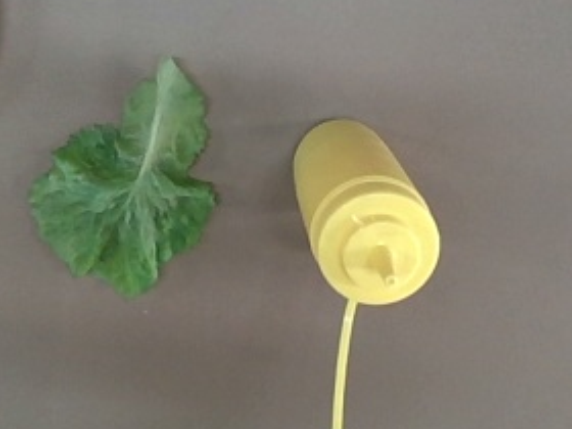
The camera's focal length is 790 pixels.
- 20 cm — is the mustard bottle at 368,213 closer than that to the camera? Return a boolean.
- False
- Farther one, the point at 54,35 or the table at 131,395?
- The table at 131,395.
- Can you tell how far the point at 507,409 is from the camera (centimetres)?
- 63.0 cm.
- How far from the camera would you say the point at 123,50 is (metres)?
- 0.520 m.
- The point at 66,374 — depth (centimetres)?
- 59.8 cm.
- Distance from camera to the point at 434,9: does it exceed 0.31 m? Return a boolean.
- True
